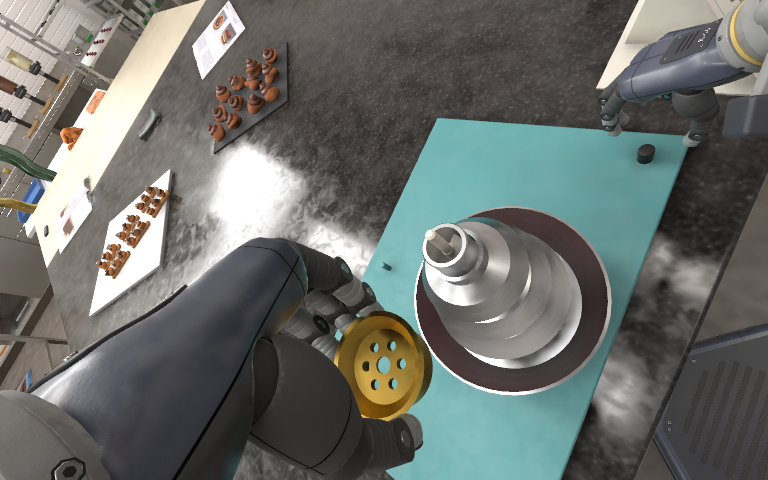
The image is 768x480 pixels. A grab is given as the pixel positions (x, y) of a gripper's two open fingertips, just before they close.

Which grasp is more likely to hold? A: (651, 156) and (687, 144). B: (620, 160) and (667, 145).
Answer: B

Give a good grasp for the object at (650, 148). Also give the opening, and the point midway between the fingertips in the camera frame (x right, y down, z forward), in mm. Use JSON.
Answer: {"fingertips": [[627, 157], [664, 156]], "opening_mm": 40, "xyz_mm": [355, -112, 458]}

